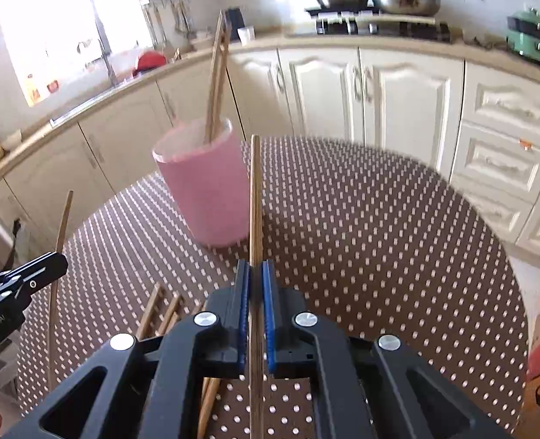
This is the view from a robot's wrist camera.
Input: Looking at this photo, what's the depth of the round table at pixel <384, 237>, in centimeters? Format: JSON
Output: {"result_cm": 24.7}
Input: Looking at this photo, what's the depth of the spot at <133, 12>, in centimeters? Format: JSON
Output: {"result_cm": 125.5}
Input: Looking at this photo, what's the depth of the pink holder at pixel <206, 189>, in centimeters? Format: JSON
Output: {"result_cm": 23.3}
Input: Looking at this photo, what's the depth of the spot at <295, 59>, in centimeters? Format: JSON
Output: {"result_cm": 104.0}
Input: Looking at this photo, what's the depth of the spot at <303, 240>, in centimeters? Format: JSON
Output: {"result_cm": 26.5}
